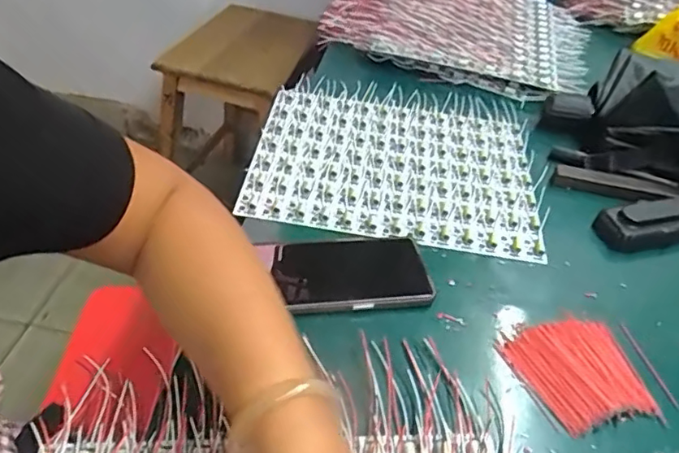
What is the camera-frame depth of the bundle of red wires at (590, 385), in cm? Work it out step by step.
Edges: (497, 346), (661, 418)
Actual span parallel to the image plane ≈ 13.6 cm
Apparent span = √((661 − 497)² + (418 − 346)²) = 179 px
Focal length ≈ 570 px
Depth = focal length × actual span ÷ apparent span = 570 × 13.6 ÷ 179 = 43.3 cm
